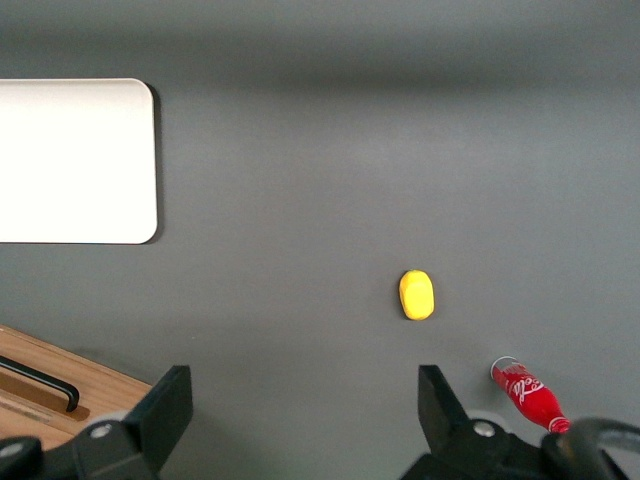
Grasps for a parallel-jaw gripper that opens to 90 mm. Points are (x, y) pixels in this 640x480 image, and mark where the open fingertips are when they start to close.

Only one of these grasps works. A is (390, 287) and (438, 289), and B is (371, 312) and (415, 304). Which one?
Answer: A

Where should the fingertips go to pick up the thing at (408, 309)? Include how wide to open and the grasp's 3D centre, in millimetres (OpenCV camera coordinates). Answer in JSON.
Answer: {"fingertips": [[392, 292], [436, 292]], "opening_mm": 70, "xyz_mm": [145, 85, 624]}

